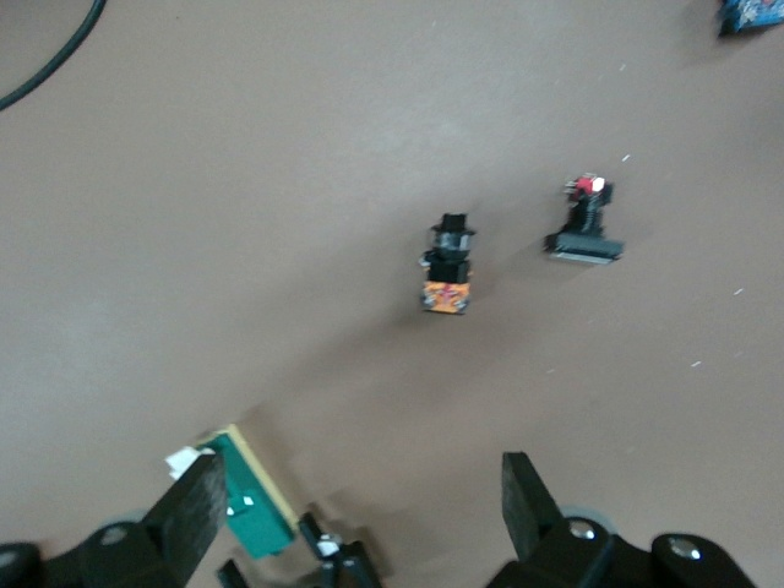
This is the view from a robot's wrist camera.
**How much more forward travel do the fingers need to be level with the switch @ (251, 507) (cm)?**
That'd be 23.9 cm.

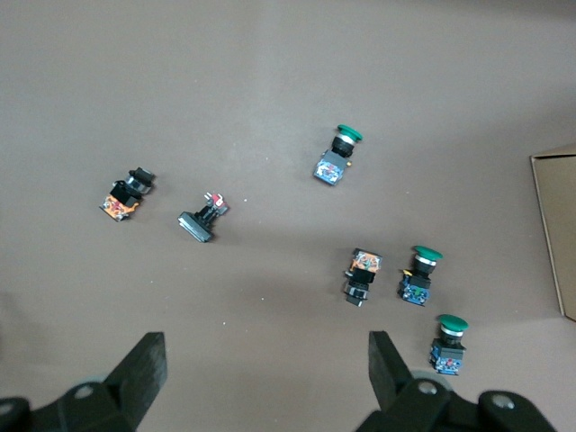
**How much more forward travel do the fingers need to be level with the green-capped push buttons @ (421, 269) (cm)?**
That'd be 31.6 cm.

